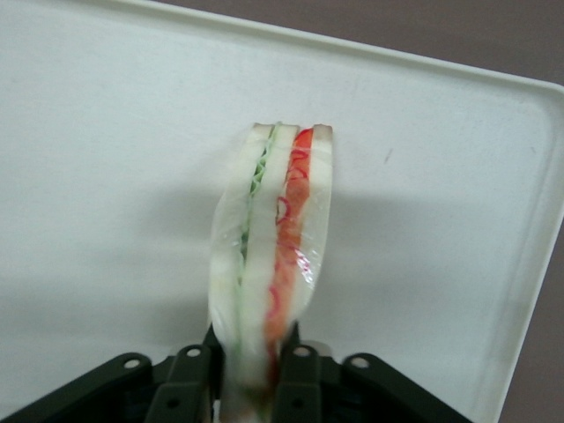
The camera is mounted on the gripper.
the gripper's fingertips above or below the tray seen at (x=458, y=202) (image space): below
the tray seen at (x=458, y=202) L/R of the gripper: right
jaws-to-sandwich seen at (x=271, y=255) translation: 0.7 cm right, 4.1 cm up, 2.2 cm back
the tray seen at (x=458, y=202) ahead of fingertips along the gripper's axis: 6.0 cm
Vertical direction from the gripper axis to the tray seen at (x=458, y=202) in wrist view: up
